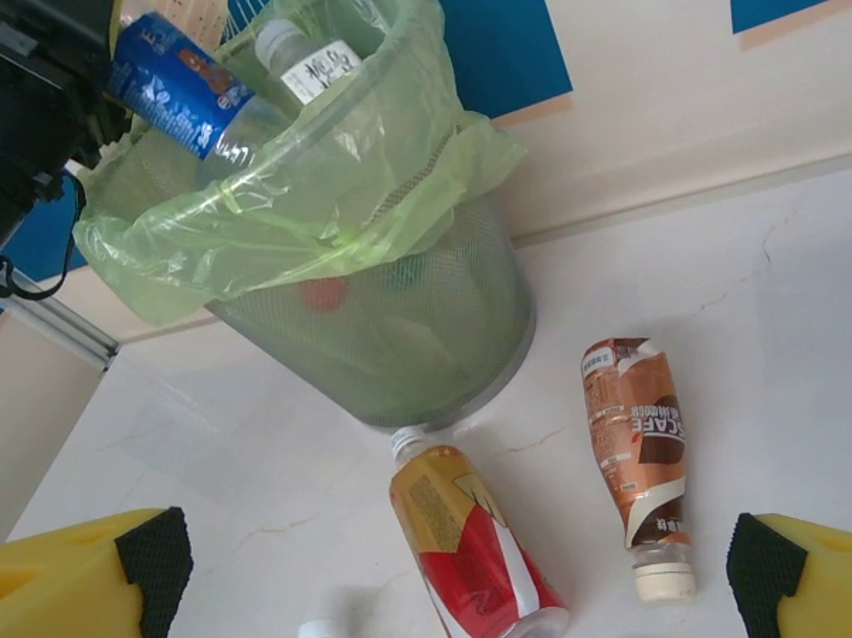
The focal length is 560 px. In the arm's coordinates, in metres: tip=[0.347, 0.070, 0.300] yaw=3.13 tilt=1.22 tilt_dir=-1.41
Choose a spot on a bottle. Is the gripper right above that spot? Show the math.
Bottle: at (502, 616)
Going straight down, the gripper lands: below the picture
Gap right in the picture ≈ -0.075 m
Gap up in the picture ≈ 0.048 m
Picture right, in the arm's axes = (cos(yaw), sin(yaw)) = (cos(3.13), sin(3.13)) = (-1.000, 0.012)
Picture up, in the arm's axes = (-sin(yaw), cos(yaw)) = (-0.012, -1.000)
Move = gap right × picture right + gap up × picture up = -0.075 × (-1.000, 0.012) + 0.048 × (-0.012, -1.000) = (0.074, -0.049) m
Goal = tip + move = (0.347, 0.070) + (0.074, -0.049) = (0.421, 0.021) m
Distance to move = √(0.074² + (-0.049)²) = 0.089 m
Lined up (within 0.02 m)? 0.089 ≥ 0.02, so no
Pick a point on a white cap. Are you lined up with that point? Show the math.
White cap: at (662, 581)
Going straight down, the gripper lands: below the picture
Gap right in the picture ≈ 0.008 m
Gap up in the picture ≈ 0.066 m
Picture right, in the arm's axes = (cos(yaw), sin(yaw)) = (cos(3.13), sin(3.13)) = (-1.000, 0.012)
Picture up, in the arm's axes = (-sin(yaw), cos(yaw)) = (-0.012, -1.000)
Move = gap right × picture right + gap up × picture up = 0.008 × (-1.000, 0.012) + 0.066 × (-0.012, -1.000) = (-0.009, -0.066) m
Goal = tip + move = (0.347, 0.070) + (-0.009, -0.066) = (0.338, 0.004) m
Distance to move = √((-0.009)² + (-0.066)²) = 0.067 m
Lined up (within 0.02 m)? 0.067 ≥ 0.02, so no
